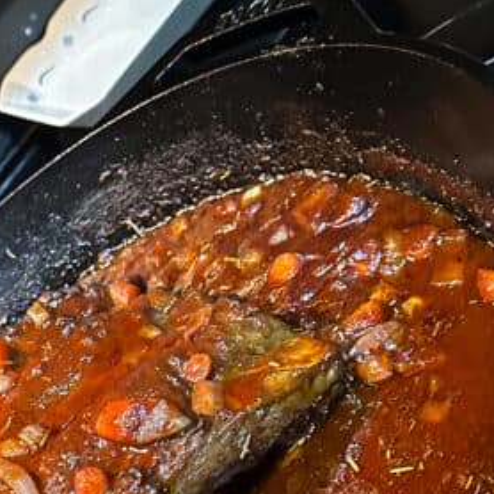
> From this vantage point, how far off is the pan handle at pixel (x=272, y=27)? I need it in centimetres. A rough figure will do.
98
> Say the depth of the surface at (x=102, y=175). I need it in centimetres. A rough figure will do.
103
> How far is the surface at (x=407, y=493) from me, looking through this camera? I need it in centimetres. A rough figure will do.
84
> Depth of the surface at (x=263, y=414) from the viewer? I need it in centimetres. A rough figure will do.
87
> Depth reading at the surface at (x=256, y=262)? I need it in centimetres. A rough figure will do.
98
